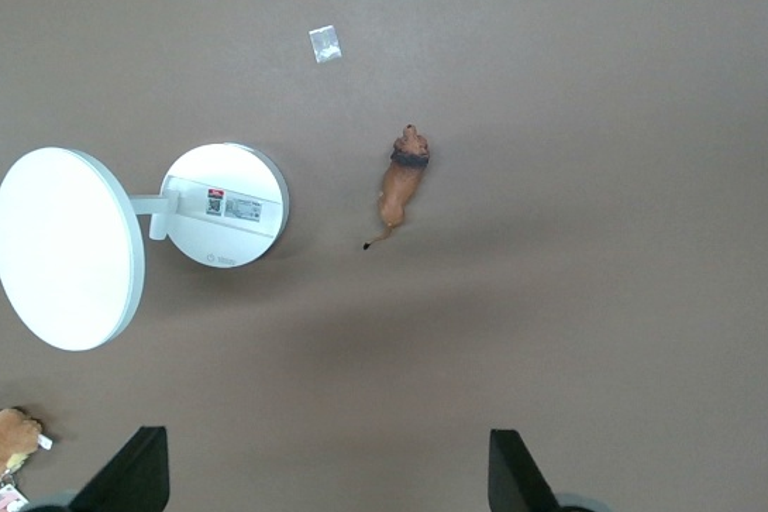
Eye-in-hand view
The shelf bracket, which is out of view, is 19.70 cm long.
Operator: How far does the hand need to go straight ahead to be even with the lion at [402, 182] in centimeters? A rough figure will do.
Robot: About 34 cm.
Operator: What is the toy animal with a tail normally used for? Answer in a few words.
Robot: Children's play
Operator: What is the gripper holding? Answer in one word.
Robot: Nothing
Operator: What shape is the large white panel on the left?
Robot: The large white panel is round.
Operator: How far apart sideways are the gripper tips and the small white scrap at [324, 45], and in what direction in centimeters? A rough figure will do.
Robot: Left: 3 cm.
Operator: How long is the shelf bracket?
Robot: The shelf bracket is 19.70 cm long.
